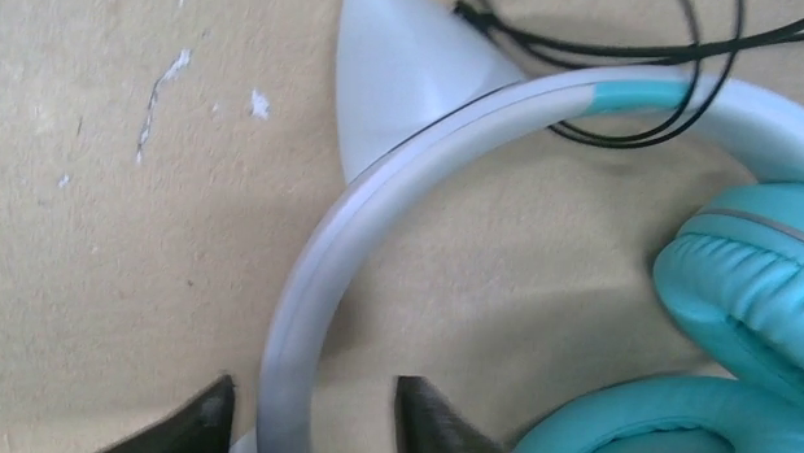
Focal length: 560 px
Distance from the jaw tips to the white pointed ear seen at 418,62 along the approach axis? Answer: 1.7 in.
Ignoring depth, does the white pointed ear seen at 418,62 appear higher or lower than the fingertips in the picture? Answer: Higher.
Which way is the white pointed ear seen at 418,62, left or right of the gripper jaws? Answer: Right.
